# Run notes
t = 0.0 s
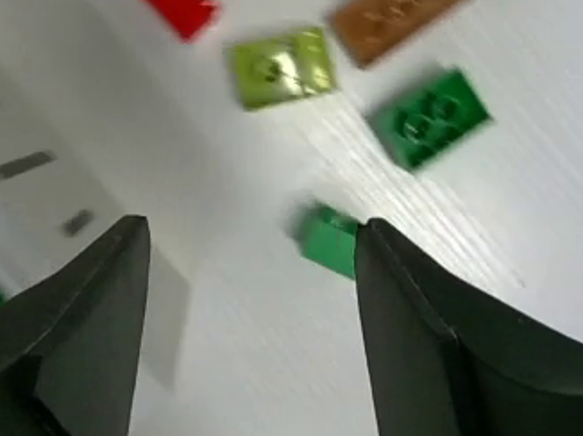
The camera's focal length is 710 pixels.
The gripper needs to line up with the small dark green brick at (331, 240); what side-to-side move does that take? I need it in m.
Right 0.036 metres
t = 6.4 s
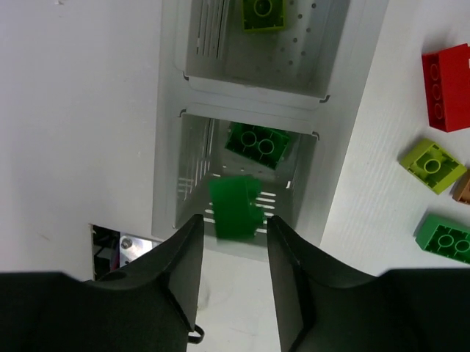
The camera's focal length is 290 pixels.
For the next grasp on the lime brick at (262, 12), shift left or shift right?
Right
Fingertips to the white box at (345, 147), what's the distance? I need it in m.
0.070 metres
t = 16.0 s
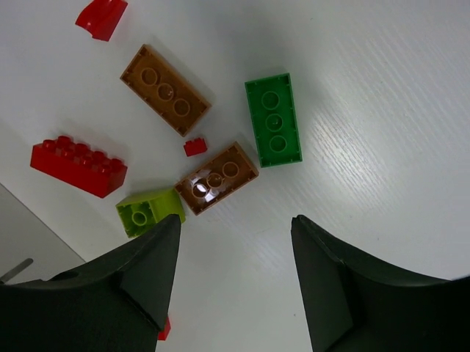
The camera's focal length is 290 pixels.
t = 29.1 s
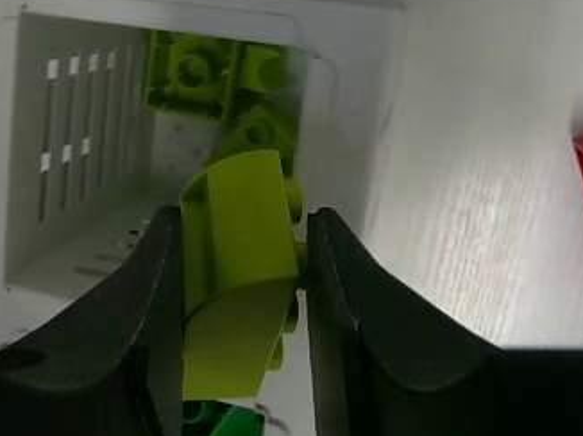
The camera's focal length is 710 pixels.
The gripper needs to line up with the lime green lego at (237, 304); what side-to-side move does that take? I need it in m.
Left 0.002 metres
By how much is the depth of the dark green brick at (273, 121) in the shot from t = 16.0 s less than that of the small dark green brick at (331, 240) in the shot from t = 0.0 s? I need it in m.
0.117 metres
